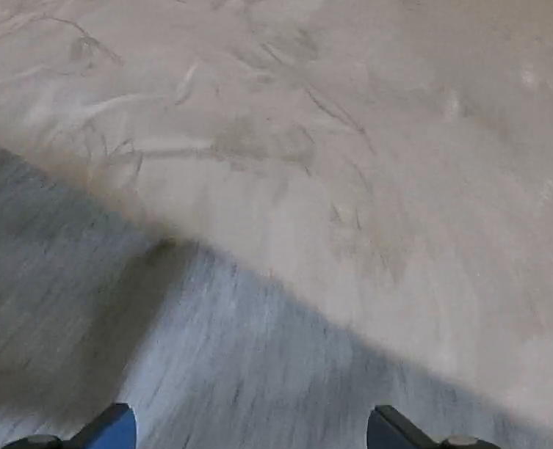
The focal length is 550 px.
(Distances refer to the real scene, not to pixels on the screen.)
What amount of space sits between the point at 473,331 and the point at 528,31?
30.9 cm

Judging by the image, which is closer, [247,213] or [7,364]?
[7,364]

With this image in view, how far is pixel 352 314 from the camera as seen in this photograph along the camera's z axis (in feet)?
0.758

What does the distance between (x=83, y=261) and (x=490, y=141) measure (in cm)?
23.9

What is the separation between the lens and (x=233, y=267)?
0.235 meters

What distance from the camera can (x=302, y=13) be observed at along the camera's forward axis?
1.185 ft

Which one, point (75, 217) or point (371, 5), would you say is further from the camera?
point (371, 5)

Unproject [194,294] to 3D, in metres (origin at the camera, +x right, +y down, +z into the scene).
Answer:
(-0.034, 0.029, 0.225)

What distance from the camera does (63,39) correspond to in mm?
310

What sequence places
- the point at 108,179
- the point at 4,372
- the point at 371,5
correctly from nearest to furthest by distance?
1. the point at 4,372
2. the point at 108,179
3. the point at 371,5

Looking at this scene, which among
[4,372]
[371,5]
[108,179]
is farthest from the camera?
[371,5]

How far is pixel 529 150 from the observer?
319 millimetres

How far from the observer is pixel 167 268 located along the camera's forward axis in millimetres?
230

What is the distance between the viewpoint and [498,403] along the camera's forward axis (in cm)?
21.6

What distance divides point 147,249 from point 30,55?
160mm

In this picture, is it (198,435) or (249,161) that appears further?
(249,161)

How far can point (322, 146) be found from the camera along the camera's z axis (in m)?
0.286

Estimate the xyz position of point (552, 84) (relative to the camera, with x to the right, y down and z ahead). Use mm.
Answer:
(208, -111, 373)

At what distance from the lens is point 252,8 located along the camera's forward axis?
1.165 ft

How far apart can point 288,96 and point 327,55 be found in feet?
0.173

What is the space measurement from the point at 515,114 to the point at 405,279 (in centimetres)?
16.9

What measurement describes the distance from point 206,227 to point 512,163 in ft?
0.614

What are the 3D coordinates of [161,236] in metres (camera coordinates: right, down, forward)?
(-0.050, 0.005, 0.238)
